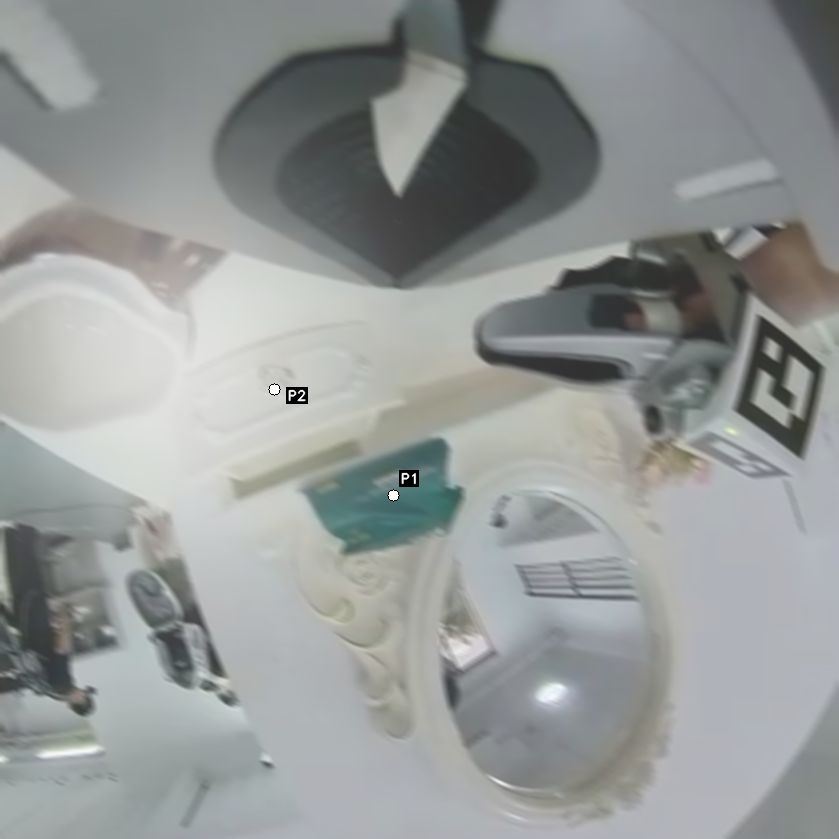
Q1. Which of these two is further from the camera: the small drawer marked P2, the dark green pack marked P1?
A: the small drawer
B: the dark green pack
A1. B

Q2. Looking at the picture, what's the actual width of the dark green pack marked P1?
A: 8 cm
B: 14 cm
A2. A

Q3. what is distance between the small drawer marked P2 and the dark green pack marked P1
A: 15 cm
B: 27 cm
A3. A

